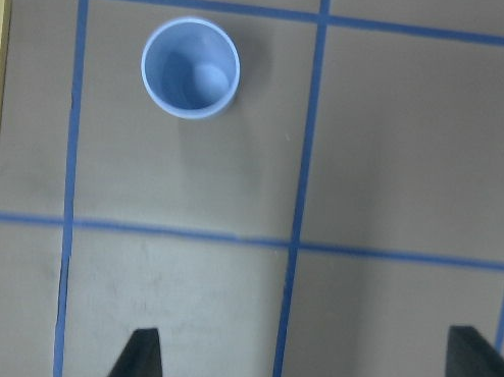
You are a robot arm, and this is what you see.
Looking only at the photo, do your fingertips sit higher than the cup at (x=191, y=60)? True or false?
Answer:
False.
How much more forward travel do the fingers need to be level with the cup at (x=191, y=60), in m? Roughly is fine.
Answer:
0.34 m.
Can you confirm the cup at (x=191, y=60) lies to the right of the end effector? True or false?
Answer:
False.
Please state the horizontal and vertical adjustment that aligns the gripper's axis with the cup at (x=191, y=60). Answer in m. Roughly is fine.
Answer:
0.10 m to the left, 0.13 m up.
